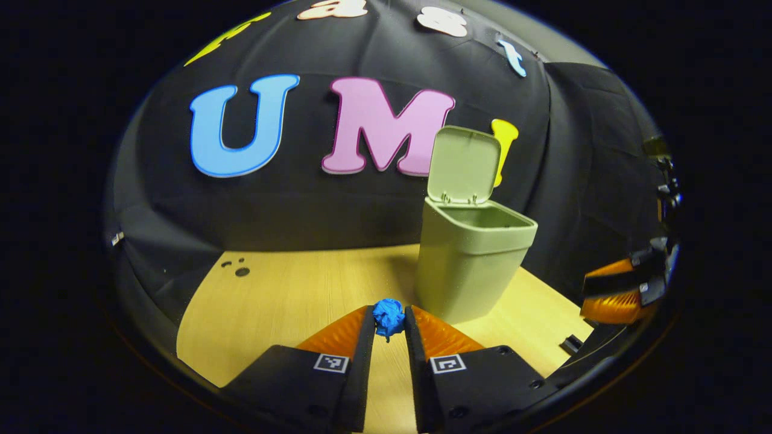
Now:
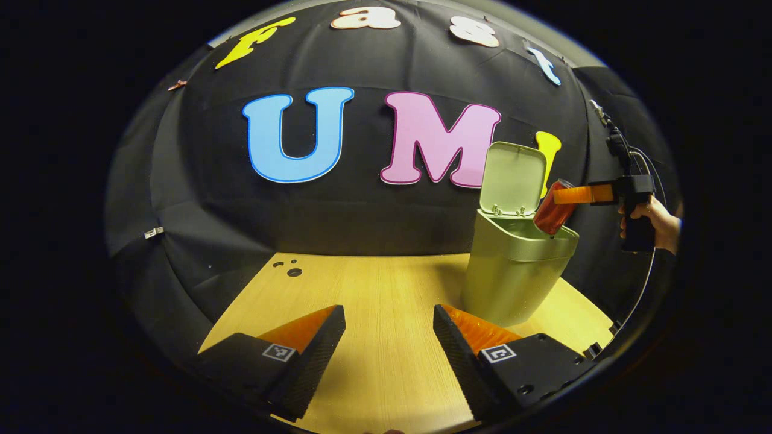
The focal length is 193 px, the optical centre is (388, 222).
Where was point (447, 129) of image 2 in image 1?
[395, 115]
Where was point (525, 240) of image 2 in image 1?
[477, 231]
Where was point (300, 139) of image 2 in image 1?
[241, 130]
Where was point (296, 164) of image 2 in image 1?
[234, 156]
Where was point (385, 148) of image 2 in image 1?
[328, 136]
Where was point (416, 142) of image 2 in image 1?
[360, 128]
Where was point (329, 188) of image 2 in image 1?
[270, 181]
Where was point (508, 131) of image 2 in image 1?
[462, 118]
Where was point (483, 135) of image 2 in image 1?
[434, 121]
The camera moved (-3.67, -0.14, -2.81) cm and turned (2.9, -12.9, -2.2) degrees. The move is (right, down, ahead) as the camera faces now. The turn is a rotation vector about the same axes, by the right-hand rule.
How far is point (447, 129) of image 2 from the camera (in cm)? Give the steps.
Same point in image 1: (395, 115)
Lens distortion: too large to triangulate
Depth by eye ≈ 46.6 cm
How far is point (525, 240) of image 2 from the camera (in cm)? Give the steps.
Same point in image 1: (477, 231)
Lens distortion: too large to triangulate
Depth by eye ≈ 26.5 cm
